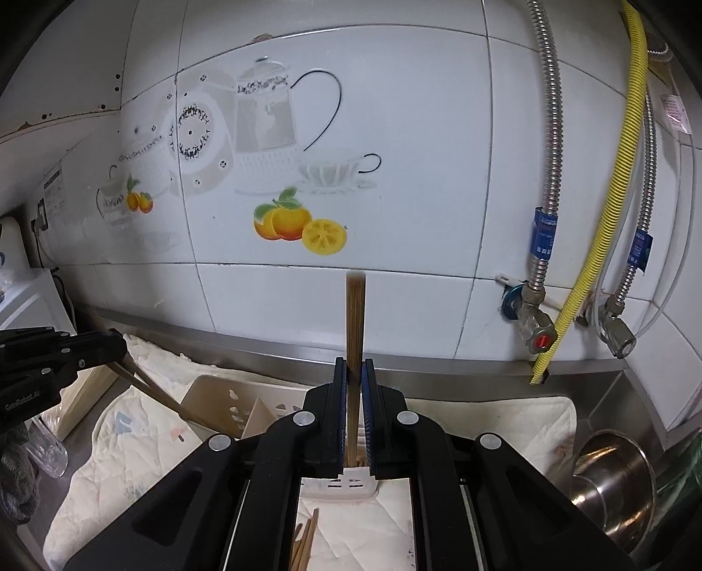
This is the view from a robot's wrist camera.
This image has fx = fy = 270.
- I need the actual distance from the spot at [191, 399] to the spot at [210, 323], not the on-screen one.
- Going straight from the spot at [191, 399] to the spot at [210, 323] covers 15cm.
- Let me know whether the spot at [302, 486] is farther from the camera than 40cm.
- No
- How long would a straight line from the spot at [206, 211] to the spot at [302, 486] be?
- The actual distance between the spot at [206, 211] and the spot at [302, 486] is close to 32cm.
- Quick one: depth of the spot at [191, 399]?
- The estimated depth of the spot at [191, 399] from the camera is 22cm.
- Along the viewing direction, how far away is the spot at [337, 527]?
- The spot at [337, 527] appears at a camera distance of 22cm.
- How far off is the spot at [210, 323] from whoever took this picture?
- In this image, the depth of the spot at [210, 323] is roughly 35cm.
- Camera distance of the spot at [478, 235]?
- In this image, the depth of the spot at [478, 235] is roughly 23cm.
- i need the depth for the spot at [206, 211]
- From the viewpoint of this photo, the spot at [206, 211] is 27cm away.
